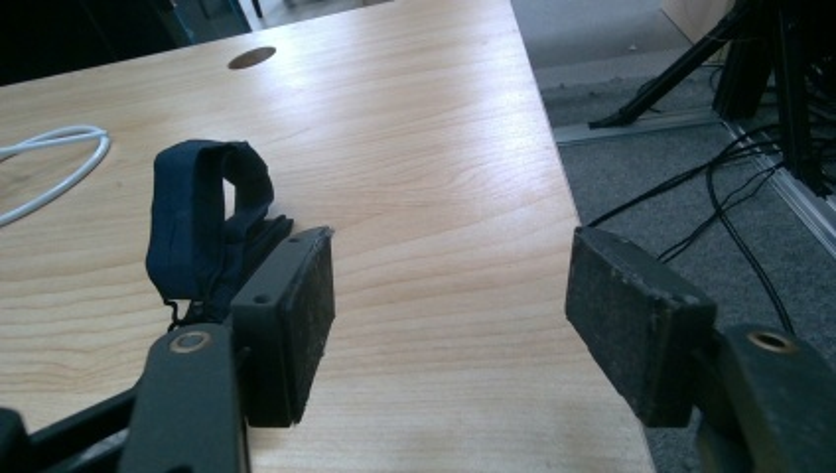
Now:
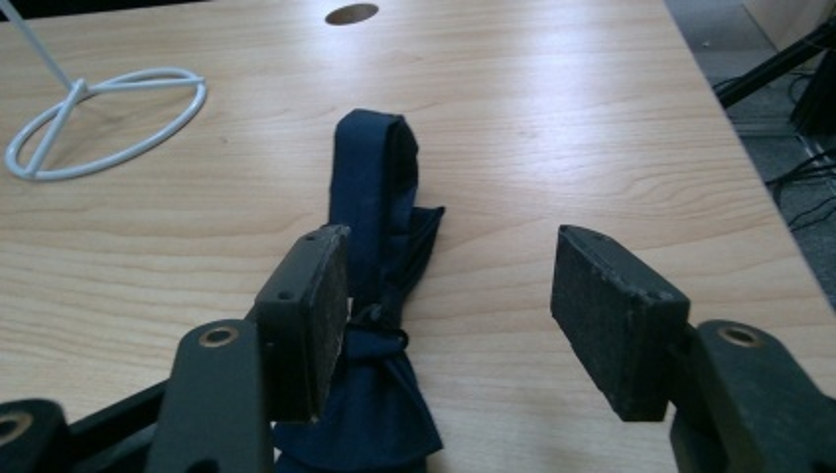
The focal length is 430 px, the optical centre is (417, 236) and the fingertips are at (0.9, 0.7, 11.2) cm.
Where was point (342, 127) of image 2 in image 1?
[162, 156]
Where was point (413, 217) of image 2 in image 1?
[251, 227]
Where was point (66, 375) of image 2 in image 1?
out of view
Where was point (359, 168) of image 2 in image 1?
[176, 188]
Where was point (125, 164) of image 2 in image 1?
[25, 217]
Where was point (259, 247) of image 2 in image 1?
[134, 274]
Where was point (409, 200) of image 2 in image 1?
[258, 212]
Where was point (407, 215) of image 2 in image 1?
[247, 226]
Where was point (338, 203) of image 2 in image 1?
[157, 222]
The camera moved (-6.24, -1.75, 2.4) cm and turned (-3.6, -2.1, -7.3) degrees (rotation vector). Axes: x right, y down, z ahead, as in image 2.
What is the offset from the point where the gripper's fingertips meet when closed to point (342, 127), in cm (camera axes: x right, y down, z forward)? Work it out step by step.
In image 1: (162, 156)
Lens distortion: small
Corrected for the turn = (162, 156) rotated by (3.6, 2.1, 7.3) degrees = (193, 99)
Shift in x = 193 − 342 = -149 px
Pixels from centre = 193 − 417 = -224 px
Depth = (focal length × move right − pixels from centre × move ahead) / shift = (430 × (-6.24) − (-224) × 2.4) / (-149) = (-2683.2 − (-537.6)) / (-149) = -2145.6 / (-149) = 14.4 cm
Right of the camera = (x − centre x) × depth / focal length = (342 − 417) × 14.4 / 430 = -2.5 cm
Down from the camera = (y − centre y) × depth / focal length = (127 − 236) × 14.4 / 430 = -3.7 cm
Offset = (right, down, depth) − fingertips = (-2.5, -3.7, 14.4) − (0.9, 0.7, 11.2) = (-3.4, -4.4, 3.2) cm
Would the fingertips close on that exact spot? no
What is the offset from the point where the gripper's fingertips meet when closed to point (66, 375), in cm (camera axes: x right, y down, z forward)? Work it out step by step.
In image 1: out of view, so can't triangulate
Depth by eye ≈ 16.5 cm
Right of the camera = (x − centre x) × depth / focal length = (66 − 417) × 16.5 / 430 = -13.5 cm
Down from the camera = (y − centre y) × depth / focal length = (375 − 236) × 16.5 / 430 = 5.3 cm
Offset = (right, down, depth) − fingertips = (-13.5, 5.3, 16.5) − (0.9, 0.7, 11.2) = (-14.4, 4.6, 5.3) cm
Would the fingertips close on that exact spot? no
